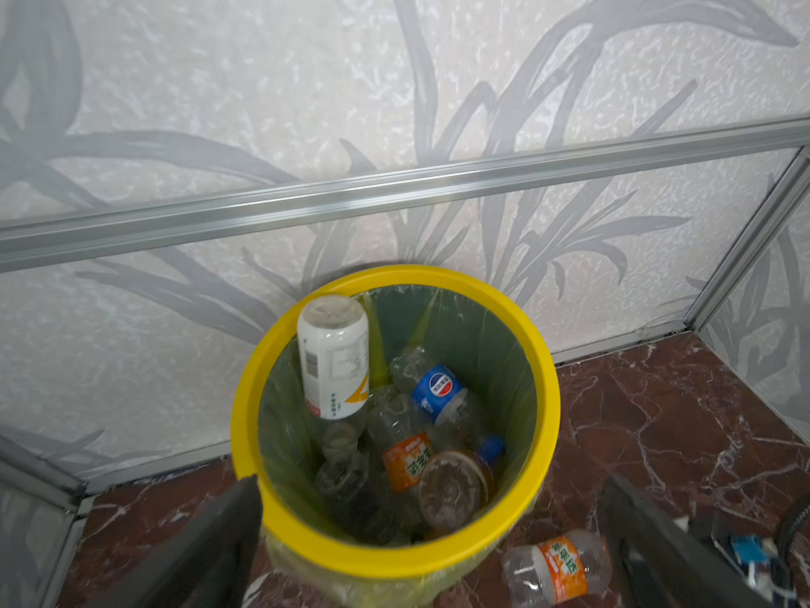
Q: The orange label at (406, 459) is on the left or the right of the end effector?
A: left
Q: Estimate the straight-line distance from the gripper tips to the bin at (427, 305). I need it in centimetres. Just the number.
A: 31.5
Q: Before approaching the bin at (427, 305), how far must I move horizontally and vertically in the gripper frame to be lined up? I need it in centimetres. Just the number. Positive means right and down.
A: (0.1, 9.6)
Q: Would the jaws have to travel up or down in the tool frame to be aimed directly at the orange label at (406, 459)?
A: down
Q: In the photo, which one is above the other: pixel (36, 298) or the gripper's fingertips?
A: pixel (36, 298)
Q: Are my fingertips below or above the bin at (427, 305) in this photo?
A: below
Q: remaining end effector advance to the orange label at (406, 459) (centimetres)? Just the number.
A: 19.3
